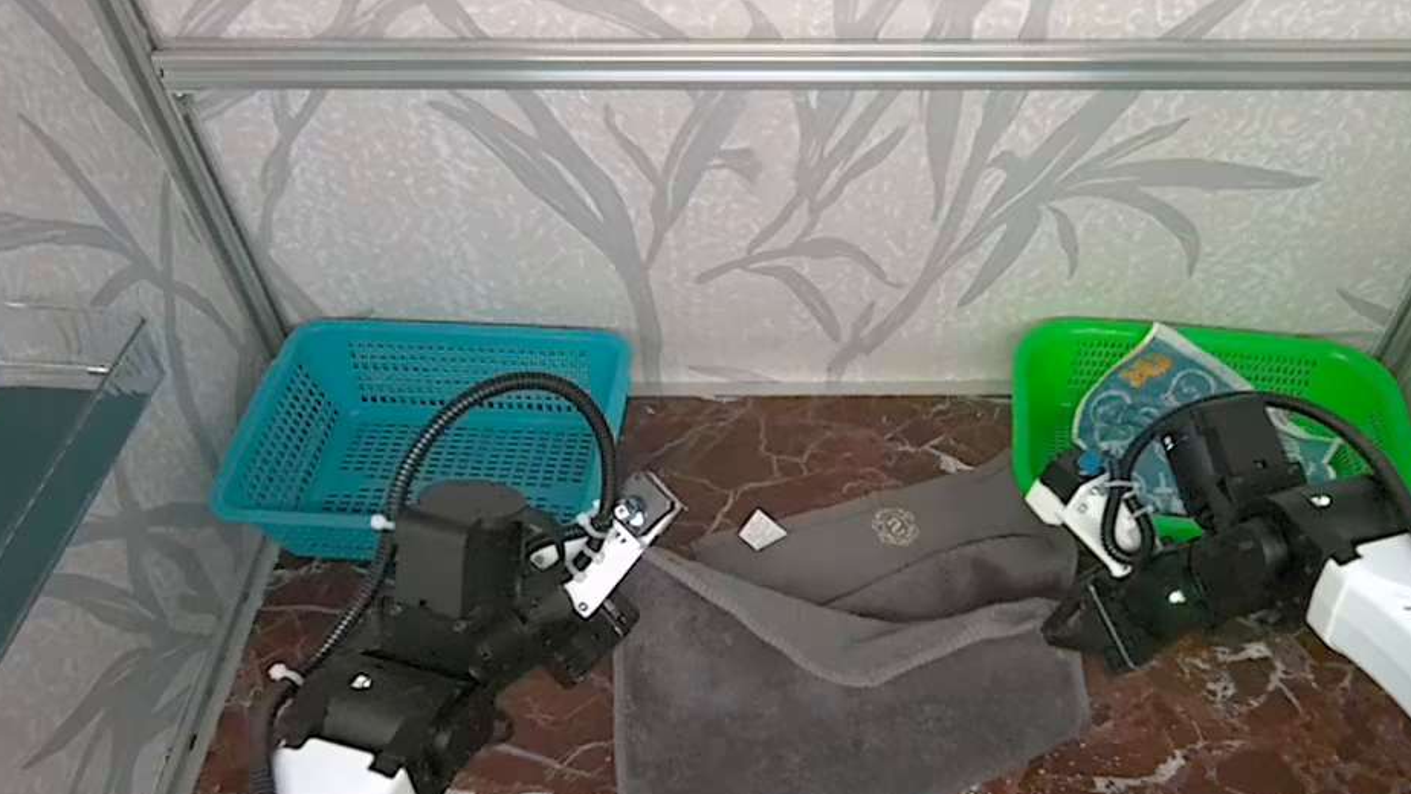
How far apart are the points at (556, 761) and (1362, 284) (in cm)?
94.5
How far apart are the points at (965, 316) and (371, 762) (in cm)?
85.1
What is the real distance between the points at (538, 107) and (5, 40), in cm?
39.8
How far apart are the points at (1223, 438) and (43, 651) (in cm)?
87.0
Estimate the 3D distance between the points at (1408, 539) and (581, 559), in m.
0.449
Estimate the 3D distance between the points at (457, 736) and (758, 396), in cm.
71.9
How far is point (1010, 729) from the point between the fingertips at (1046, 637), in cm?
14.2
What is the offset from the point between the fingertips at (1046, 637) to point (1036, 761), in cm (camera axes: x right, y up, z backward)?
1.8, -12.0, -11.7
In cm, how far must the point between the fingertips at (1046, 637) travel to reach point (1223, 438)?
22.5
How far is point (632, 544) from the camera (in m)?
0.673
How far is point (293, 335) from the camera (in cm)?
115.8
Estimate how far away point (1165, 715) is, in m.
0.993
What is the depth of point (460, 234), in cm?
112.2
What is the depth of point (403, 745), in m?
0.526
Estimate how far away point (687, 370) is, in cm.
126.4
